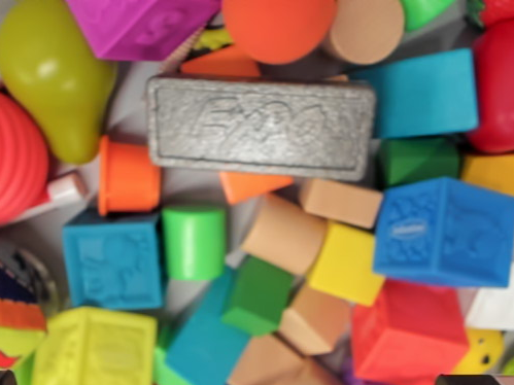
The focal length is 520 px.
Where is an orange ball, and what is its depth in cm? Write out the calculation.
Position in the image: (276, 31)
Opposite edges: (229, 31), (327, 31)
Size in pixels = 327 - 229 = 98 px
Real size: about 5.2 cm
Distance = focal length * real size / size in pixels = 520 * 5.2 / 98 = 27.6 cm
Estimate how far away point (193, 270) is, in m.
0.33
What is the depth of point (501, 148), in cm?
30.2
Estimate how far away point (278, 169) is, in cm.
29.9
